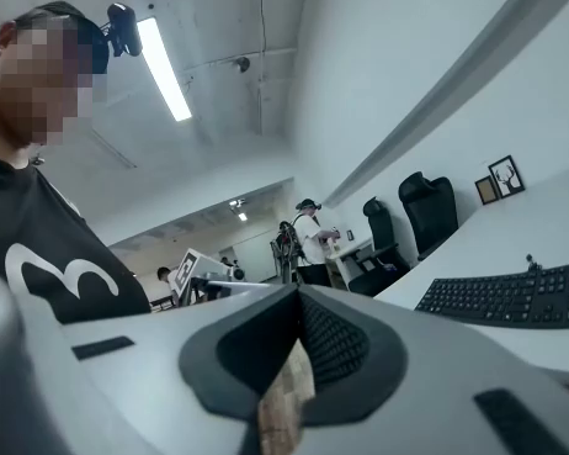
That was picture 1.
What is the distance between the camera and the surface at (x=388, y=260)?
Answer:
Maybe 1.51 metres.
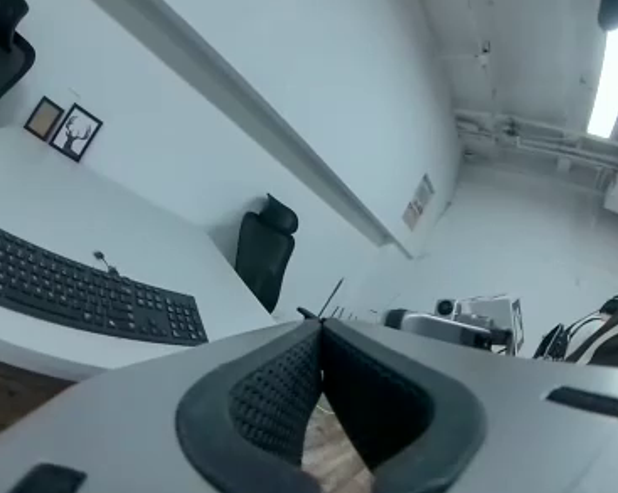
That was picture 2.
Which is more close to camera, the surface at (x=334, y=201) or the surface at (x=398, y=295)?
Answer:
The surface at (x=334, y=201) is nearer the lens.
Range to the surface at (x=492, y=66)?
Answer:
Roughly 1.46 metres.
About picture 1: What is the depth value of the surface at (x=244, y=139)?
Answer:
Approximately 2.83 metres.
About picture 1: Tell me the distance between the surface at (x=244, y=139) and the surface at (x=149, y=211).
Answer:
Estimated: 1.87 metres.
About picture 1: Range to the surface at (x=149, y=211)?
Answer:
I'd say 2.60 metres.
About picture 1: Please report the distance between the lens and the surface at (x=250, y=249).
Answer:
Approximately 4.36 metres.
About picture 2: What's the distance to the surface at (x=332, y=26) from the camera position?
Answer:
The depth is 1.04 metres.
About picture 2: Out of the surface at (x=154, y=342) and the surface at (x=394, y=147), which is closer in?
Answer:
The surface at (x=154, y=342) is the nearer one.
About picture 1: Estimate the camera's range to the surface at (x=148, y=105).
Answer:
Roughly 1.67 metres.
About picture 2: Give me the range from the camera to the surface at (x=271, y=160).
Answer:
It's roughly 1.35 metres from the lens.
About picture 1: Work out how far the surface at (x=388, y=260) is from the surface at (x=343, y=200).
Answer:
Just about 1.08 metres.
